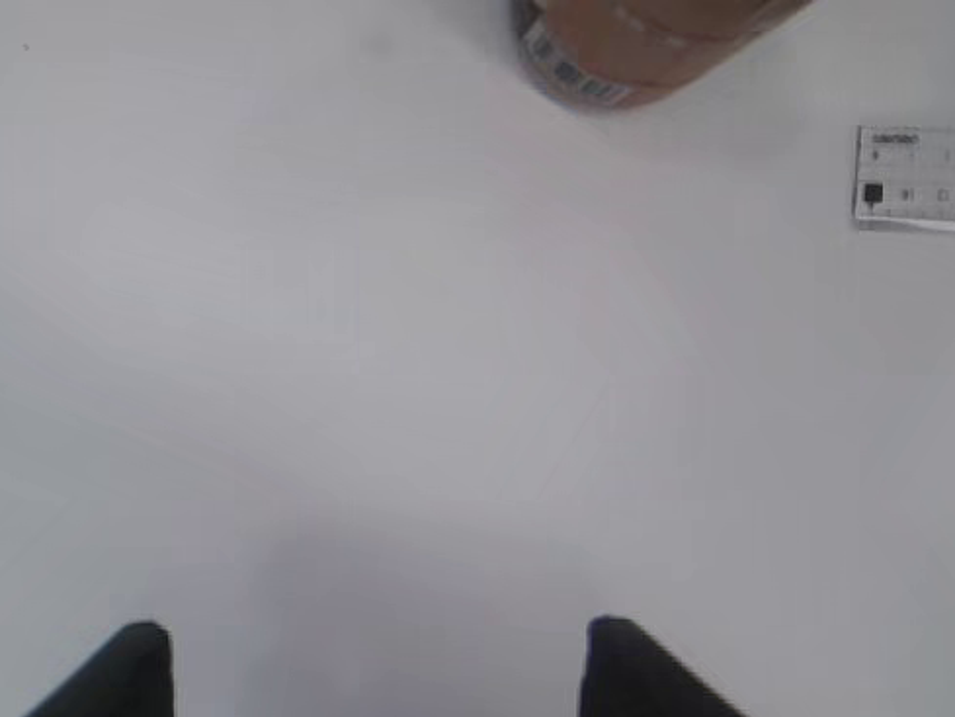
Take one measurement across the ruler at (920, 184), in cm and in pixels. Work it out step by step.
Physical size ≈ 2.8 cm
Edges: (918, 228), (923, 129)
Apparent size = √((923 - 918)² + (228 - 129)²) = 99 px
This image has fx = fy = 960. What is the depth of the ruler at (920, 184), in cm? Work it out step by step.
Depth = focal length · physical size / apparent size = 960 · 2.8 / 99 = 27.2 cm
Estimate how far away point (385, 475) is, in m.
0.26
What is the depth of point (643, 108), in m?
0.26
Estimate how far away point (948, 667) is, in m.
0.29
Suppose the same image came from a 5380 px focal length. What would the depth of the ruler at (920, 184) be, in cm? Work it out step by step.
Depth = focal length · physical size / apparent size = 5380 · 2.8 / 99 = 152.2 cm
